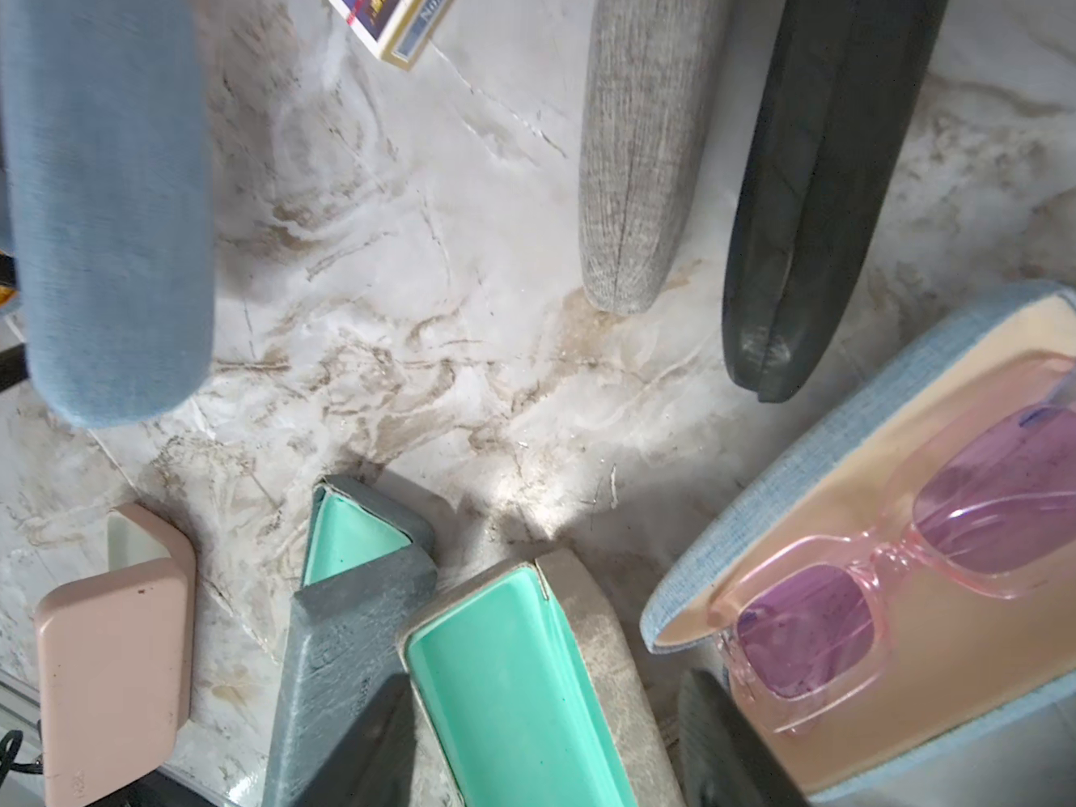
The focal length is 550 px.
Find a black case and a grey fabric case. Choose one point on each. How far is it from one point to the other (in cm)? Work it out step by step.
Black case: pixel (819, 161), depth ≈ 13.1 cm
Grey fabric case: pixel (652, 121), depth ≈ 14.2 cm
Offset across the image ≈ 4.1 cm
Depth offset = 14.2 − 13.1 = 1.1 cm
Straight-line distance = √(offset across the image² + depth offset²) = √(4.1² + 1.1²) = 4.2 cm
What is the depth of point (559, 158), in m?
0.211
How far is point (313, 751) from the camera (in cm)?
23.2
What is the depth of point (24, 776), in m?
0.453
